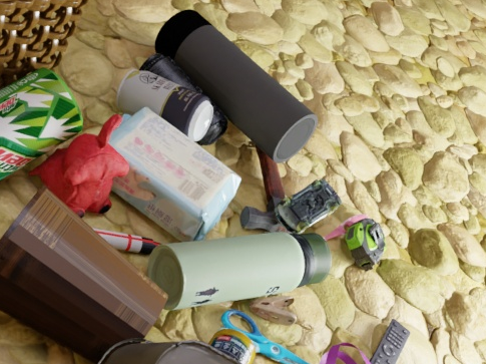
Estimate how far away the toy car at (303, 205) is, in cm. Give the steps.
Edge pixels: (281, 224), (333, 188)
True span across the view ≈ 8.2 cm
Span in the image = sqrt((333 - 281)^2 + (224 - 188)^2) = 63 px
Focal length ≈ 920 px
Distance = focal length * true span / span in the image = 920 * 8.2 / 63 = 119.7 cm
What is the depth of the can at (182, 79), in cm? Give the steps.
Edge pixels: (151, 54), (219, 139)
True span across the view ≈ 14.6 cm
Span in the image = sqrt((219 - 151)^2 + (139 - 54)^2) = 109 px
Distance = focal length * true span / span in the image = 920 * 14.6 / 109 = 123.2 cm
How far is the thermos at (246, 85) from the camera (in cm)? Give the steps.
Edge pixels: (166, 21), (303, 147)
True span across the view ≈ 25.3 cm
Span in the image = sqrt((303 - 166)^2 + (147 - 21)^2) = 186 px
Distance = focal length * true span / span in the image = 920 * 25.3 / 186 = 125.1 cm
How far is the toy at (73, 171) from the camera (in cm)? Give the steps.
Edge pixels: (33, 175), (119, 114)
True span across the view ≈ 12.0 cm
Span in the image = sqrt((119 - 33)^2 + (175 - 114)^2) = 105 px
Distance = focal length * true span / span in the image = 920 * 12.0 / 105 = 105.1 cm
